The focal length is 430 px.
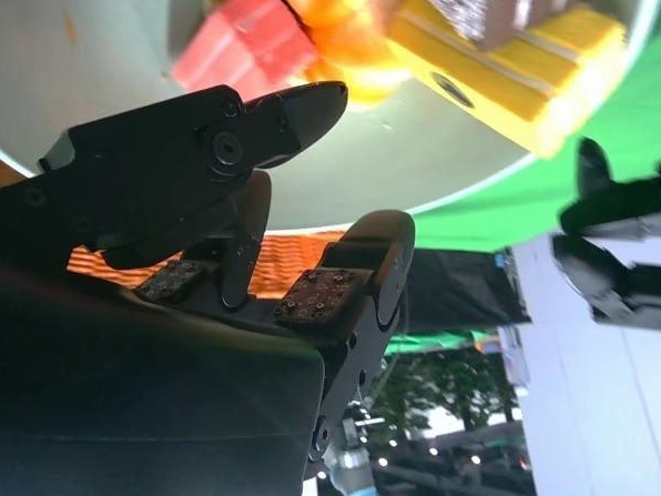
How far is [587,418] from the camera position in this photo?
2.09m

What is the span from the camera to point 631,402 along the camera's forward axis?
1.91m

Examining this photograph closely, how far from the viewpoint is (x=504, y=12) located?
0.11 m

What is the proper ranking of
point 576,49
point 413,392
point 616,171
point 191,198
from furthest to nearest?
point 413,392, point 616,171, point 576,49, point 191,198

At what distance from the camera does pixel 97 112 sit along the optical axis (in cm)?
16.5

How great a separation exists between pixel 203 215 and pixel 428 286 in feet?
3.17

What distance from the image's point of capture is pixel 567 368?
219.1cm

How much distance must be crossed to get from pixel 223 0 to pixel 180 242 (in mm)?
142

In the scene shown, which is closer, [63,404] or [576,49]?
[63,404]

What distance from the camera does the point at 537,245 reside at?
2373 millimetres

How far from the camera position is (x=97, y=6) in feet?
0.50

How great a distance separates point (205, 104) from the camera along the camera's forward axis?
0.253ft

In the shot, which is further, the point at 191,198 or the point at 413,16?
the point at 413,16

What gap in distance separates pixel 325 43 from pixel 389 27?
3.4 cm

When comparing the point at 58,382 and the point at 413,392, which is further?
the point at 413,392

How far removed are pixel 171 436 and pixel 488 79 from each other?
0.13 m

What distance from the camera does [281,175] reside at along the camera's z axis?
0.22 m

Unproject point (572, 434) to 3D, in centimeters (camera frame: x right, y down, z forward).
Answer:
(121.7, 93.6, 215.5)

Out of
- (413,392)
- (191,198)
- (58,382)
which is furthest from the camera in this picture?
(413,392)

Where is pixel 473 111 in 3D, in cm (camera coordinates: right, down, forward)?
(5.2, -5.0, 15.6)

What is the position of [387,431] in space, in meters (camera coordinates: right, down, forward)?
(0.516, 1.656, 3.913)

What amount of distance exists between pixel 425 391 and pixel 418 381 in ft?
0.37

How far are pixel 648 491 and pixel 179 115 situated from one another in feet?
8.18
